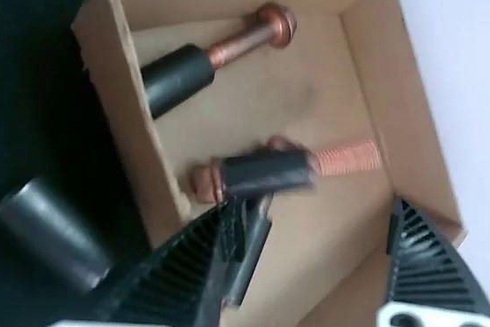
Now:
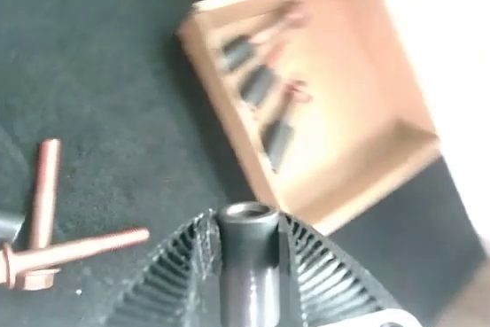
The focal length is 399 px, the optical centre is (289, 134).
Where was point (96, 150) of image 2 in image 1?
out of view
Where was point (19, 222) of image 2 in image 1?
out of view
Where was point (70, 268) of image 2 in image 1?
out of view
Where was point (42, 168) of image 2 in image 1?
out of view
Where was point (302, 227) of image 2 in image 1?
on the gripper
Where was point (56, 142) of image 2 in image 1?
out of view
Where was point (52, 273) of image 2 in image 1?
out of view
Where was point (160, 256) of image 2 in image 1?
on the gripper
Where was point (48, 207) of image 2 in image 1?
out of view
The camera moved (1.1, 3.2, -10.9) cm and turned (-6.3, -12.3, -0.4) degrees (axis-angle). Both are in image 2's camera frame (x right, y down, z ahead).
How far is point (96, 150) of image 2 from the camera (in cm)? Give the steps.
Match in image 1: out of view, so can't triangulate
Depth by eye ≈ 22.3 cm
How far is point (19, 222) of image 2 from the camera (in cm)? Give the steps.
Match in image 1: out of view, so can't triangulate
Depth by eye ≈ 20.0 cm
